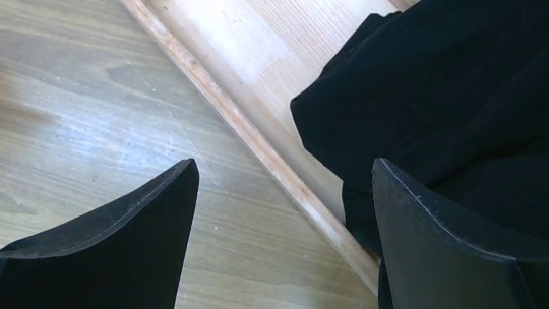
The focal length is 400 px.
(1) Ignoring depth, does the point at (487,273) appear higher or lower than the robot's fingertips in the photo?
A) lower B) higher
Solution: A
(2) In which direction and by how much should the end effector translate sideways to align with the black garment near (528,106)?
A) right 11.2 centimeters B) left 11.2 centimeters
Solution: A
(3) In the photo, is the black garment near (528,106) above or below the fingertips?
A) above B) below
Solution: A
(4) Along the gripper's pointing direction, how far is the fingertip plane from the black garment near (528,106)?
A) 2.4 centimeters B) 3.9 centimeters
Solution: B
